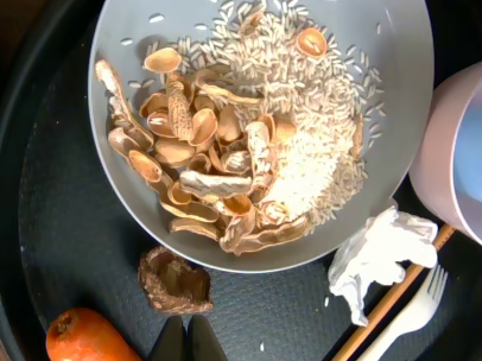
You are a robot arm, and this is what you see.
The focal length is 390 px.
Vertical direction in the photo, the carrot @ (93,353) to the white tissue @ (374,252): up.
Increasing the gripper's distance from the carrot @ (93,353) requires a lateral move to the right.
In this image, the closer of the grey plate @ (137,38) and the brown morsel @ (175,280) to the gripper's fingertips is the brown morsel.
